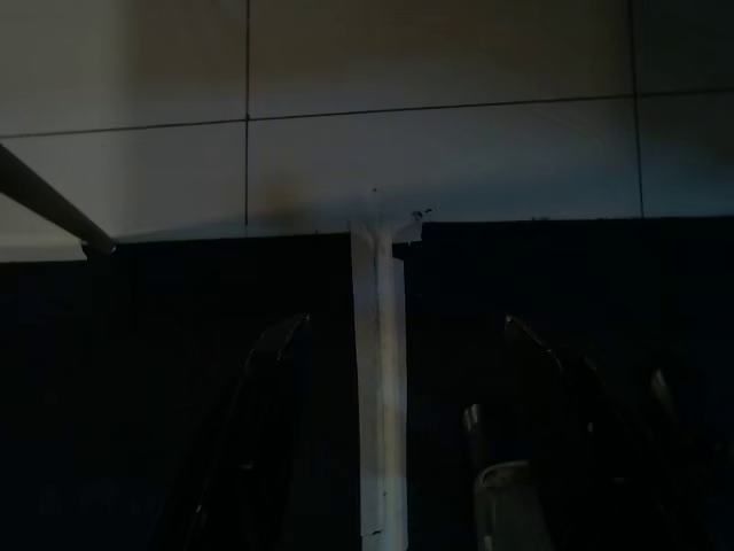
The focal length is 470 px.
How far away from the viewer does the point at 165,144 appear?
0.671 metres

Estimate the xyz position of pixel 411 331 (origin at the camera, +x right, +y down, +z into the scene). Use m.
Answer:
(0.053, 0.071, 0.597)

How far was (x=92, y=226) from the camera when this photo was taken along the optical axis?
559 millimetres

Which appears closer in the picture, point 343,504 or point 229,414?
point 229,414

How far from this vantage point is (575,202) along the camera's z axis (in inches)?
24.09

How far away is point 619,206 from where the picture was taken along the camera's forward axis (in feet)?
2.000

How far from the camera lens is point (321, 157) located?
64.9cm

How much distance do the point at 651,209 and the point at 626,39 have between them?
0.242m

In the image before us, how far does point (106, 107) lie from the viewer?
0.687m

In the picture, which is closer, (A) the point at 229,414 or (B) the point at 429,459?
(A) the point at 229,414

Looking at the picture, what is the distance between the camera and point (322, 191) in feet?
2.102

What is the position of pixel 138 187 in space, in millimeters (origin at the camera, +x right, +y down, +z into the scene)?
(-330, -125, 665)

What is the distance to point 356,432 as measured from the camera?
1.908 ft

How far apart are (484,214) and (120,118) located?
0.540 m

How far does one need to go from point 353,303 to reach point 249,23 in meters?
0.445

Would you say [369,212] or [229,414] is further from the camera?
[369,212]

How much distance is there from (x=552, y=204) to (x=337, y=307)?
12.26 inches

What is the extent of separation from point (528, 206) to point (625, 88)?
21.6 cm

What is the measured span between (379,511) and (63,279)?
519 mm

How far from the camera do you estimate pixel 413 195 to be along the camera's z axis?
2.051 ft

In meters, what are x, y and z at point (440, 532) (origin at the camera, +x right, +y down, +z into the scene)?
(0.085, 0.304, 0.553)
